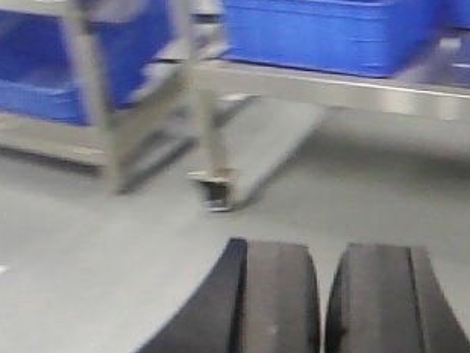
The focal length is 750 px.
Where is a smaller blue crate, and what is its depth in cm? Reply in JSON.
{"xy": [357, 18], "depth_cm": 158.3}
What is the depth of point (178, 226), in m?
1.762
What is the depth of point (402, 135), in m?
2.135
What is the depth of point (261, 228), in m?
1.758
